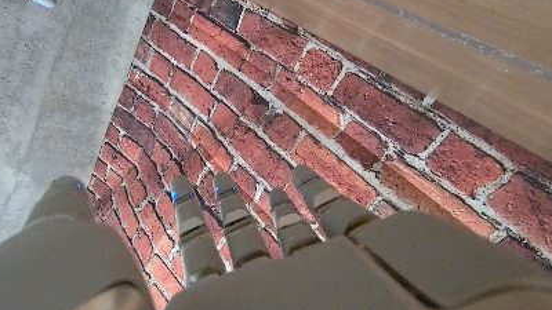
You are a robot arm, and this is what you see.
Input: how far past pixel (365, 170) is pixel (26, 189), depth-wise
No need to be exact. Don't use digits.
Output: Three hundred thirty-nine millimetres.
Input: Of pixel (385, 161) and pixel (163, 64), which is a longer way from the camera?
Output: Pixel (163, 64).
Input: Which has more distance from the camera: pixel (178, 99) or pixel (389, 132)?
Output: Pixel (178, 99).
